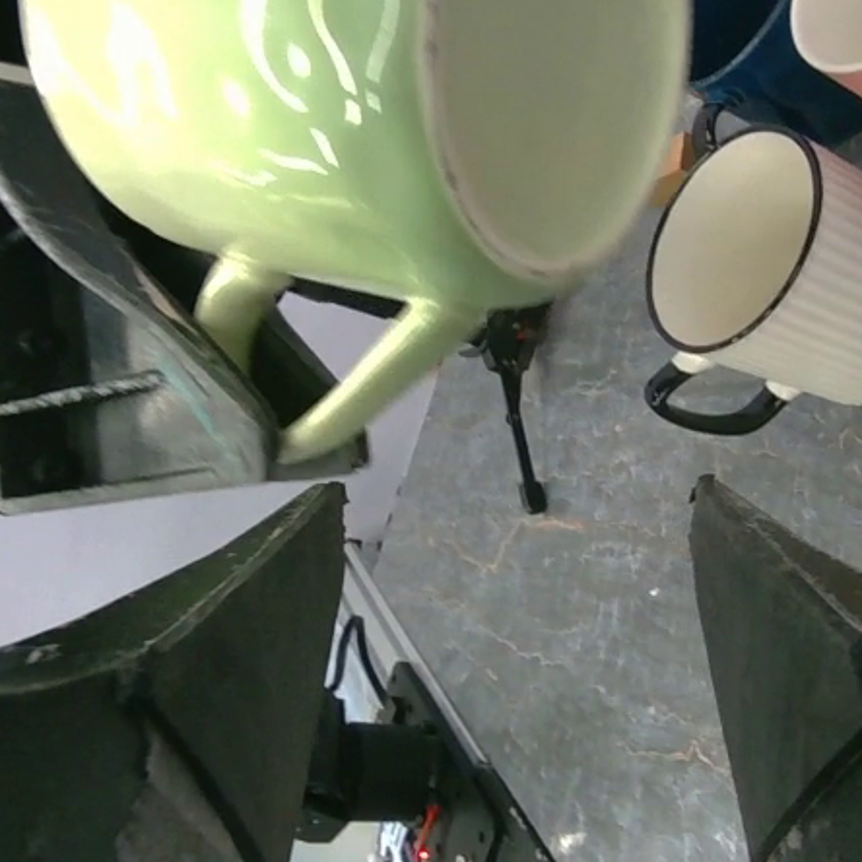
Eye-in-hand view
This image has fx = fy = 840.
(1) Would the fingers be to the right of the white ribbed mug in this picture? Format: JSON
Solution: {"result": false}
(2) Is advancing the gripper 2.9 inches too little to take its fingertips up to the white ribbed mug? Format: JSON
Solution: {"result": true}
